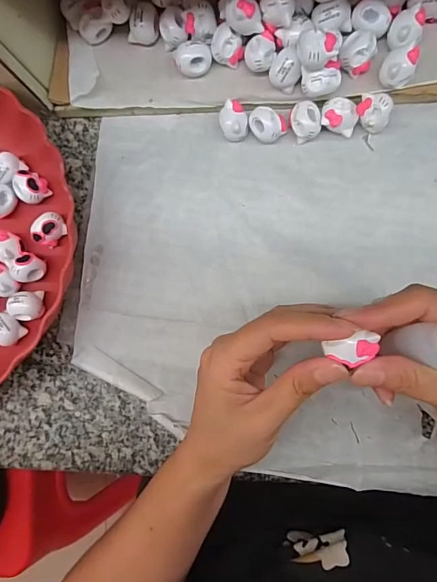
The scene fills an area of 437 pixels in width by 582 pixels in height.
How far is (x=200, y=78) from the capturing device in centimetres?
29.1

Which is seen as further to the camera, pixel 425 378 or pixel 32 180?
pixel 32 180

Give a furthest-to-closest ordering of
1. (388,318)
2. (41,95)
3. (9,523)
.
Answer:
(9,523) → (41,95) → (388,318)

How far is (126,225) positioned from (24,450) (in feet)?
0.617

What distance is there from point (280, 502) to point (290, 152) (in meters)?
0.282

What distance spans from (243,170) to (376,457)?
0.221m

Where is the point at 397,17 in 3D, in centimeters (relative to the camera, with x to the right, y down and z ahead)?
(11.8, -18.1, 26.6)

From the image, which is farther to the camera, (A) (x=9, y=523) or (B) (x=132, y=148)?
(A) (x=9, y=523)

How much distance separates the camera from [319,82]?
0.264 metres

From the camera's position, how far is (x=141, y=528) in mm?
250

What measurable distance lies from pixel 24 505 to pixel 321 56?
657mm

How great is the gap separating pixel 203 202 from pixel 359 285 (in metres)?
0.127

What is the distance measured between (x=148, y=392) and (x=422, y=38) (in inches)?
12.17

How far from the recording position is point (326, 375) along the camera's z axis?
0.196m

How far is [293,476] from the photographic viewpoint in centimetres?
27.1

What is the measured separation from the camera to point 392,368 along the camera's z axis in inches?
7.67

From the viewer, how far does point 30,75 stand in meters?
0.282

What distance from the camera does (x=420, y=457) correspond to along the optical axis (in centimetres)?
26.6

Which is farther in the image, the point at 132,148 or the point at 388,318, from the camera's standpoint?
the point at 132,148

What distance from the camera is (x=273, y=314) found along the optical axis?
20.1cm

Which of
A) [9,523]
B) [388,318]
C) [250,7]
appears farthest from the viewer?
[9,523]

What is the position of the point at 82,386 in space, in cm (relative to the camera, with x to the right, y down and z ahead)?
(-10.3, 7.2, 30.3)

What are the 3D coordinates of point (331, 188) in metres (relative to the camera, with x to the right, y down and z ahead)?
(0.081, -0.074, 0.288)
